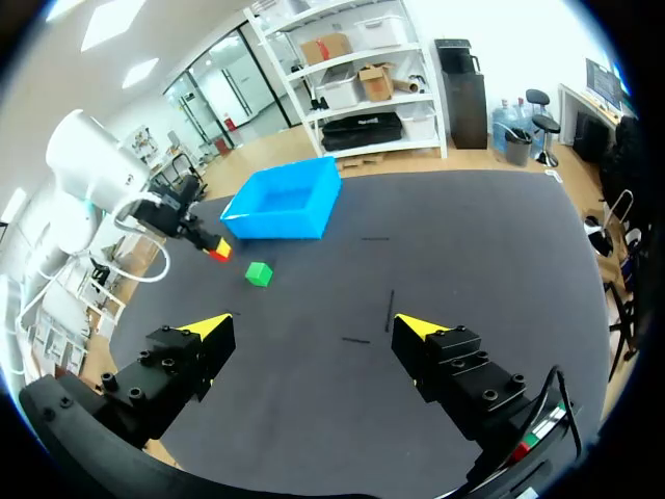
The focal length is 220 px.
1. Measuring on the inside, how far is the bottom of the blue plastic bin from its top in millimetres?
About 72 millimeters
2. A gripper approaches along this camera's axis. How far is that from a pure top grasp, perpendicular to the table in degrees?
About 43 deg
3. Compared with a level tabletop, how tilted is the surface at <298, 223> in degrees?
About 88 deg
